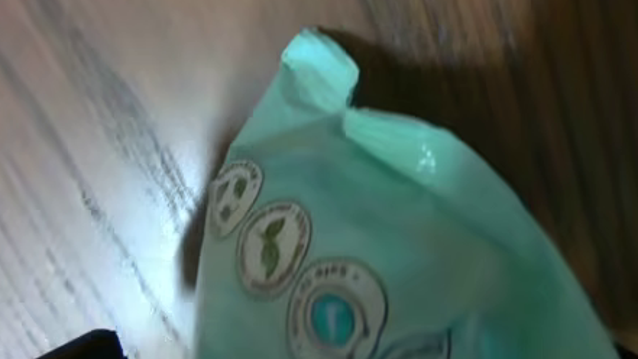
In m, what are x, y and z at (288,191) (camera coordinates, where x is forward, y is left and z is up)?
(0.069, 0.004, -0.002)

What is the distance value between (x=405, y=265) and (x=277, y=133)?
3.7 centimetres

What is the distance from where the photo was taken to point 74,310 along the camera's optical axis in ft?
0.395

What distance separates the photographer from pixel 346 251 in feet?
0.189

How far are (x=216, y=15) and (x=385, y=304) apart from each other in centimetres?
7.0

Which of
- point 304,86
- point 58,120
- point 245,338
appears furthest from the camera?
point 58,120

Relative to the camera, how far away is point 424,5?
9.0 centimetres

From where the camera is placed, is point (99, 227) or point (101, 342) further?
point (99, 227)

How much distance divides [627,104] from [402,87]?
4.5cm

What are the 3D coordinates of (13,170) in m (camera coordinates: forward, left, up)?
(0.112, 0.070, 0.002)

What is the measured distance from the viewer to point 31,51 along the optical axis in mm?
104

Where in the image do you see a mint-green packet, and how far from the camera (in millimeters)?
[375,251], 56 millimeters

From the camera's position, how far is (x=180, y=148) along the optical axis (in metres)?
0.105

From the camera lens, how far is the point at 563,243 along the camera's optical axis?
0.098m

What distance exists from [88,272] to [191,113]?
0.049 meters

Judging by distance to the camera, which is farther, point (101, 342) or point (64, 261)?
point (64, 261)

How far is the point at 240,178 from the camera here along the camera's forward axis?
3.00 inches

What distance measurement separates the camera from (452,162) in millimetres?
60
